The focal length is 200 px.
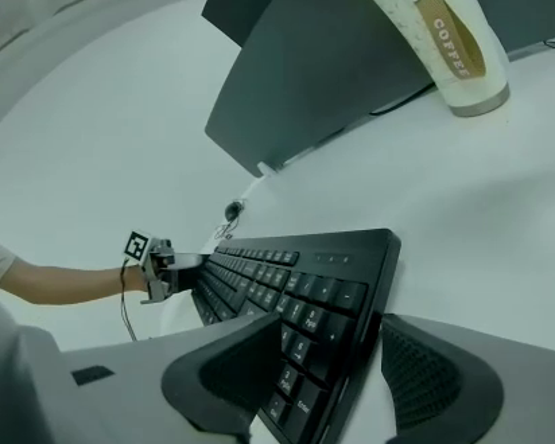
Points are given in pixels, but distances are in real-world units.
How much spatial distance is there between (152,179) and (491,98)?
4.702ft

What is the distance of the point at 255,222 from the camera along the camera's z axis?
0.444m

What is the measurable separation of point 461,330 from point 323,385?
0.077 metres

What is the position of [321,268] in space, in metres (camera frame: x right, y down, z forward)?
(0.028, 0.031, 0.131)

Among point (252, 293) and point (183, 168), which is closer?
point (252, 293)

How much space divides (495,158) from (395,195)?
0.085 m

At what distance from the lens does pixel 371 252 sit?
111 mm

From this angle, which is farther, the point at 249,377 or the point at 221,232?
the point at 221,232

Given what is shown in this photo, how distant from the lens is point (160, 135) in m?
1.132

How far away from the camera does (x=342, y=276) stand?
11.6 cm

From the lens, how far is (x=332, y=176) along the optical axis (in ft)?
0.918

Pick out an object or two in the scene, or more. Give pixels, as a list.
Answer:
- dark monitor (309, 4)
- paper coffee cup (433, 15)

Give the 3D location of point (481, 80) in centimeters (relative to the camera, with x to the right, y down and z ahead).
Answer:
(15.4, -11.7, 8.8)

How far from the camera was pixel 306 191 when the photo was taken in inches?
12.65

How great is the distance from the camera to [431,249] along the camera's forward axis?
0.322 ft

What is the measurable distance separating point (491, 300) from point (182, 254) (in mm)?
472

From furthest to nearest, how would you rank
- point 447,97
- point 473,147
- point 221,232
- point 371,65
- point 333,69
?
point 221,232 > point 333,69 > point 371,65 > point 447,97 > point 473,147

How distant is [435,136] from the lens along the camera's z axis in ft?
0.492
